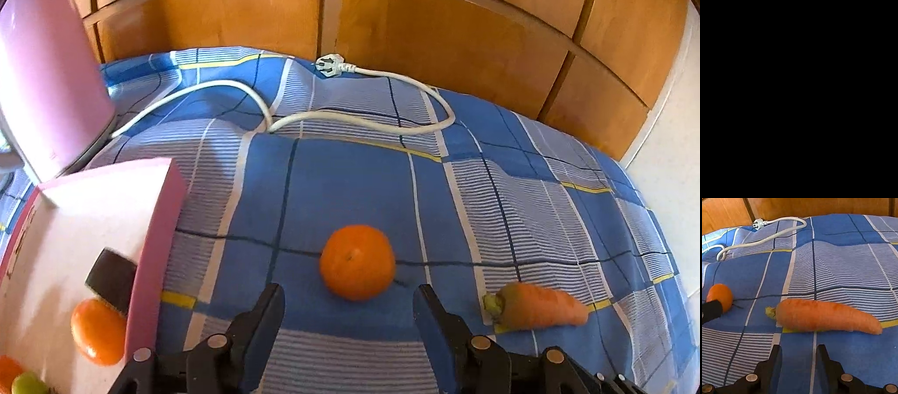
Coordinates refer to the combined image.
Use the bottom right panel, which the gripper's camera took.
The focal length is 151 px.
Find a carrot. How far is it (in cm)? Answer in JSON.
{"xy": [826, 315], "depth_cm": 12.2}
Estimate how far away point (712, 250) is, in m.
0.351
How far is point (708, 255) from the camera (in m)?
0.330
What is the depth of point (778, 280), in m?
0.201
